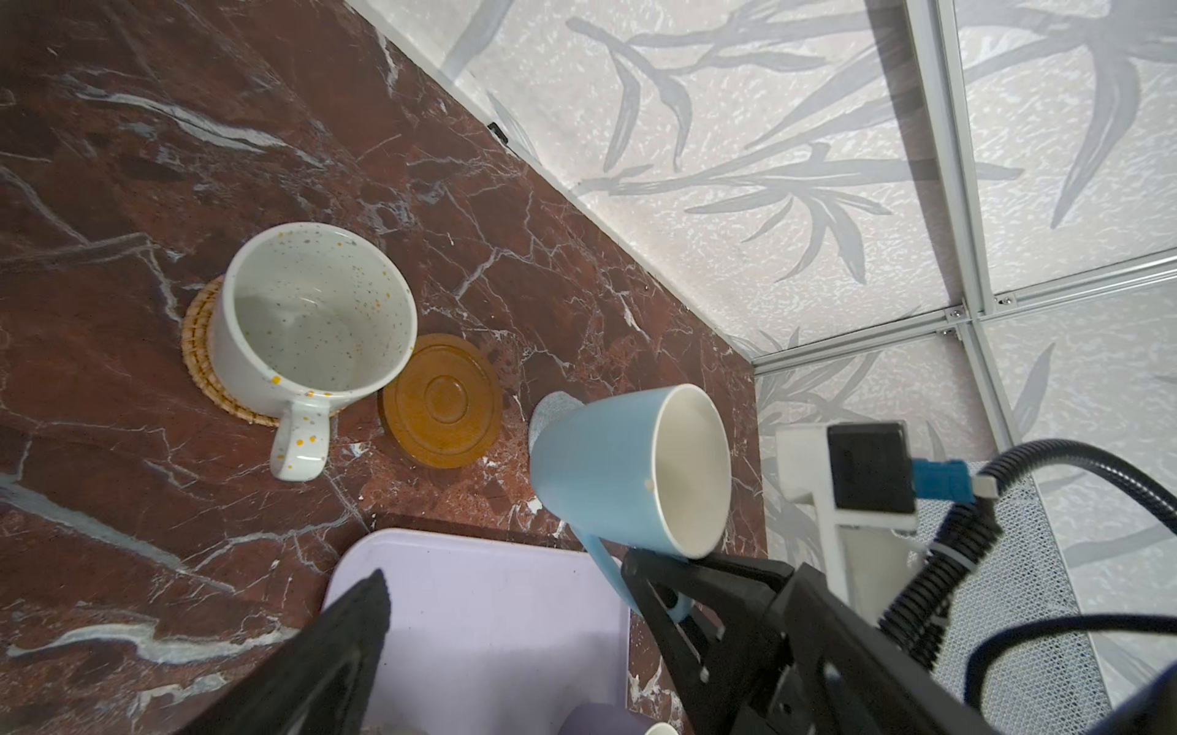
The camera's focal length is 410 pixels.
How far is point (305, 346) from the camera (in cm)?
28.1
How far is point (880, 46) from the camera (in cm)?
41.3
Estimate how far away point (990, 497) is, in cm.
14.6
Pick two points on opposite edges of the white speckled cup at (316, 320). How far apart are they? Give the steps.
Physical span ≈ 13.5 cm
Edge pixels: (232, 413), (380, 251)
Apparent span = √((380 − 232)² + (413 − 251)²) = 219 px
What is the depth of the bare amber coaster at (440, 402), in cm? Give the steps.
Physical span ≈ 10.7 cm
Edge pixels: (411, 456), (482, 353)
Apparent span = √((482 − 411)² + (456 − 353)²) = 125 px
Depth = focal length × physical span ÷ apparent span = 410 × 10.7 ÷ 125 = 35.1 cm
